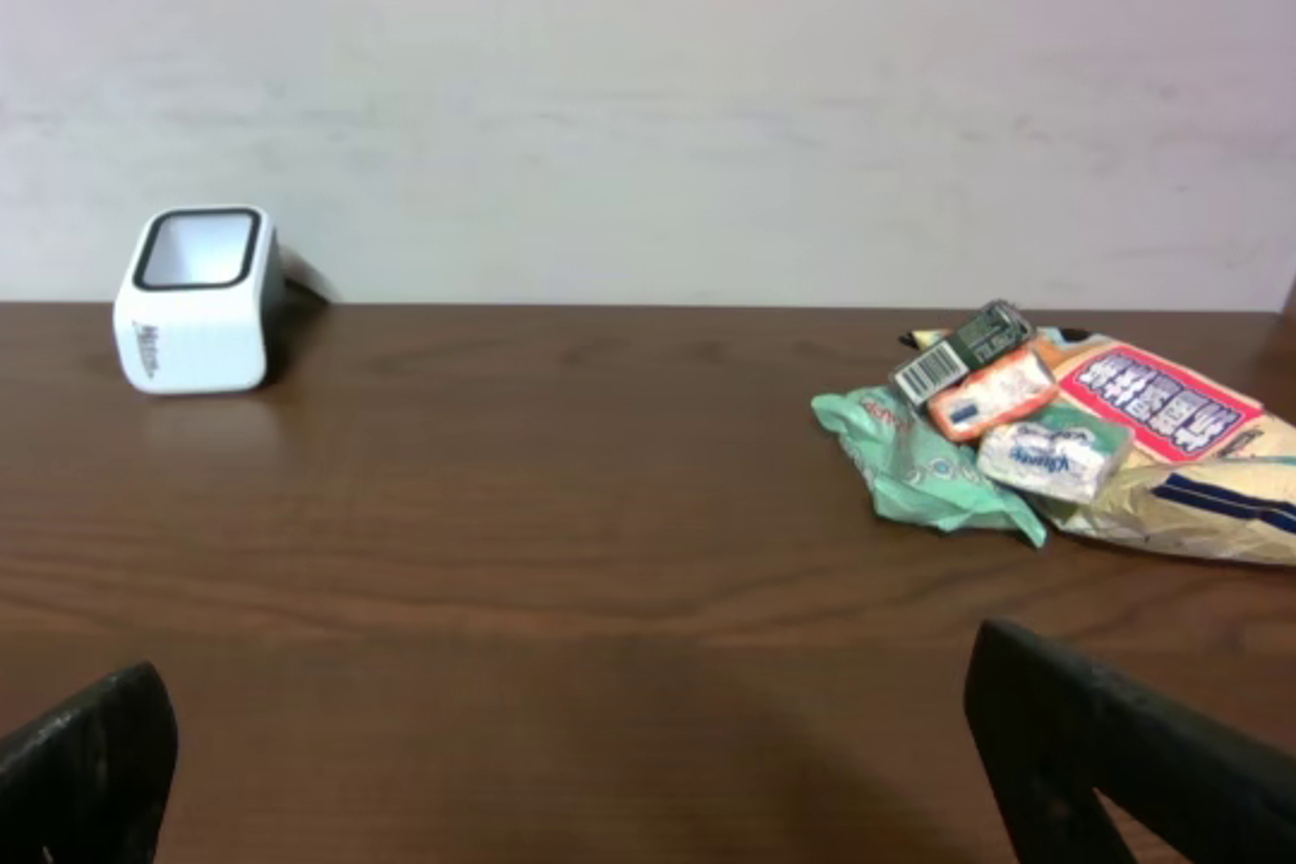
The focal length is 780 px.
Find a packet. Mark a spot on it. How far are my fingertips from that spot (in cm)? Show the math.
Where the fingertips would meet: pixel (546, 714), depth ≈ 9.5 cm
Packet: pixel (930, 490), depth ≈ 36.6 cm
Ahead = object depth - fingertip depth = 36.6 - 9.5 = 27.1 cm
Right of the fingertips ≈ 18.0 cm
Down from the fingertips ≈ -0.6 cm
Total distance = sqrt(ahead^2 + right^2 + down^2) = sqrt(27.1^2 + 18.0^2 + (-0.6)^2) = 32.5 cm
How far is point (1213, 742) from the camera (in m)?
0.062
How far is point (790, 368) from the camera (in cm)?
52.3
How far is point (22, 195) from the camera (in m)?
0.575
